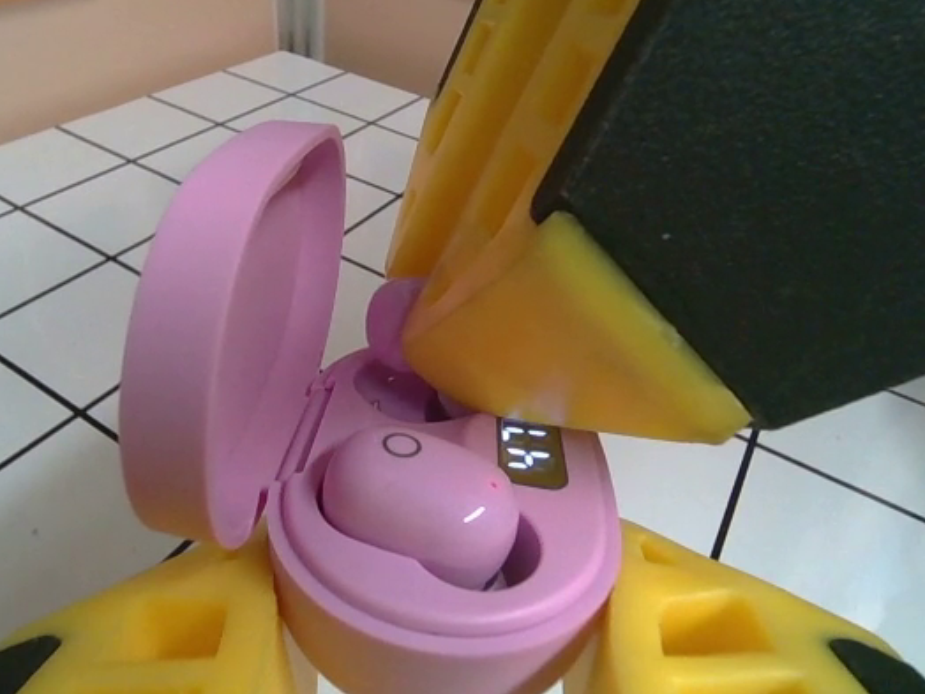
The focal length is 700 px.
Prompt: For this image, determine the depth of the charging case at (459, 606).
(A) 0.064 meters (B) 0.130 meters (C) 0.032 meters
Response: (A) 0.064 meters

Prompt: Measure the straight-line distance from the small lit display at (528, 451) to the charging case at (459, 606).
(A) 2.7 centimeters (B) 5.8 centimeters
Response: (A) 2.7 centimeters

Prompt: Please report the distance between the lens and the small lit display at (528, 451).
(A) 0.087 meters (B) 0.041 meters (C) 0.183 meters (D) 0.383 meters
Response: (A) 0.087 meters

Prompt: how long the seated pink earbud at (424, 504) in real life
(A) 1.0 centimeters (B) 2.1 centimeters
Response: (B) 2.1 centimeters

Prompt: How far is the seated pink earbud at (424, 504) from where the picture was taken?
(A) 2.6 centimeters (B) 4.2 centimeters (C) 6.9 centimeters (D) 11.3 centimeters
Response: (C) 6.9 centimeters

